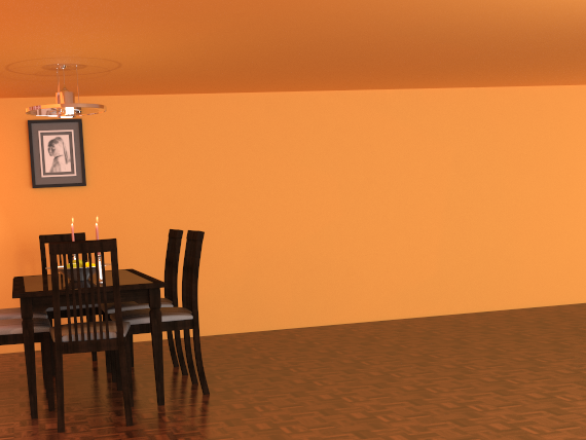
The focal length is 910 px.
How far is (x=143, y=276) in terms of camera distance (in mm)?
4674

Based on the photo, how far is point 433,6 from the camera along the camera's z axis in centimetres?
402

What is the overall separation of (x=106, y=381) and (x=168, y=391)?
501 millimetres

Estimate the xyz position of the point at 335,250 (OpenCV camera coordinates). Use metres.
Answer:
(0.31, 0.23, 6.76)

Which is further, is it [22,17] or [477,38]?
[477,38]

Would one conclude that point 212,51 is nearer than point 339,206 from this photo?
Yes

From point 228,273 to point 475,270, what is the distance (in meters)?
1.95

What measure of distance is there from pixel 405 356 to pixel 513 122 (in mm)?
2671

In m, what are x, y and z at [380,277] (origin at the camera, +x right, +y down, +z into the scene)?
(0.66, 0.43, 6.86)

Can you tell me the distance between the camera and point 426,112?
22.9ft

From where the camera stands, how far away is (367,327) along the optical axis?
653 cm

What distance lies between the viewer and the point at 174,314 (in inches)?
172

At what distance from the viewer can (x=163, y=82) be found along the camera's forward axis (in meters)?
5.81

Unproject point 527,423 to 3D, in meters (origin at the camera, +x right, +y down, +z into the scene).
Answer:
(0.92, 0.80, 3.59)

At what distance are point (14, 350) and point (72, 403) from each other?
76.7 inches

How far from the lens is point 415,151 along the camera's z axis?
694 centimetres

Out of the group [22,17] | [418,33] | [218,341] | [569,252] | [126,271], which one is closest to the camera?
[22,17]

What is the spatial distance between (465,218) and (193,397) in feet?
11.1

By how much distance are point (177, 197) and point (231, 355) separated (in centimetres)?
138

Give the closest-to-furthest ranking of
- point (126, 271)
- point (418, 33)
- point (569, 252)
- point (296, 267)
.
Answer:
1. point (418, 33)
2. point (126, 271)
3. point (296, 267)
4. point (569, 252)

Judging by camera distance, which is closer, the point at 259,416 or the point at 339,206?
the point at 259,416

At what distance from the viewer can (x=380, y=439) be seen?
3.42 metres

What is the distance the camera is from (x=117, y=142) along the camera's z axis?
20.6 ft
